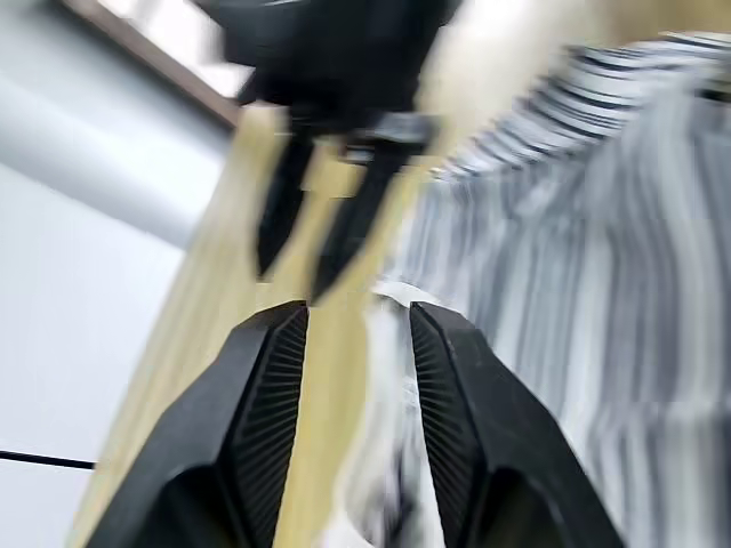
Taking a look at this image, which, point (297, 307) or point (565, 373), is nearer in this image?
point (297, 307)

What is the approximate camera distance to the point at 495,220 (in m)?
0.221

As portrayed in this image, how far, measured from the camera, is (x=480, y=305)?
0.666 ft

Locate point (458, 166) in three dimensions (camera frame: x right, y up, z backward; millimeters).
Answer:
(70, 99, -270)

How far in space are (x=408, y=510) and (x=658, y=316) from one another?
148 mm

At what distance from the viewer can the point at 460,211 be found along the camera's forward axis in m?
0.247

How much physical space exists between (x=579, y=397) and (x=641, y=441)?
0.025 meters

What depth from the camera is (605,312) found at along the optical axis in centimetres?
15.4

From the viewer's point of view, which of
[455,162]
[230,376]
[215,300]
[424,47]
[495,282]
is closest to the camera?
[230,376]

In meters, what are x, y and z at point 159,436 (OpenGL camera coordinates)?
(-0.033, -0.023, -0.055)

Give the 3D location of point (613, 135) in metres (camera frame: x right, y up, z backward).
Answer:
(0.133, 0.085, -0.187)

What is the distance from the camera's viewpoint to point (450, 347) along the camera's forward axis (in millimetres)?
71

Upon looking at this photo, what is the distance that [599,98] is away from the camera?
0.203 meters

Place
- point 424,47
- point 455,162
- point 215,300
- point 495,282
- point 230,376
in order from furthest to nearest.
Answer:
point 215,300 > point 455,162 > point 495,282 > point 424,47 > point 230,376

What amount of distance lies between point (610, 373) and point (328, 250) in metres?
0.132

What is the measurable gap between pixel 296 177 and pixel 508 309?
0.134m

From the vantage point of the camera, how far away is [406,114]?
6.26 inches

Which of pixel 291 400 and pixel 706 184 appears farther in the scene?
pixel 706 184

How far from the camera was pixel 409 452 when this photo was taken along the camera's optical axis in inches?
7.67

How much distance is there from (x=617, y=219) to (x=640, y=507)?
0.123 metres

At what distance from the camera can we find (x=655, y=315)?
14.1cm

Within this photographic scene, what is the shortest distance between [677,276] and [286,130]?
187 mm
